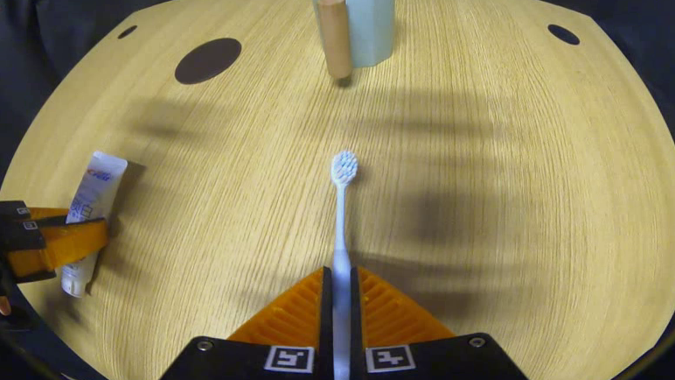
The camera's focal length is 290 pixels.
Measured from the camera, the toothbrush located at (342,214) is 16.4 cm away.
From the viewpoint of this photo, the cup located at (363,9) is 16.7 cm away.
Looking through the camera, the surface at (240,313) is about 15.7 cm away.
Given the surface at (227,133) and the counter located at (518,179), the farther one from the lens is the surface at (227,133).
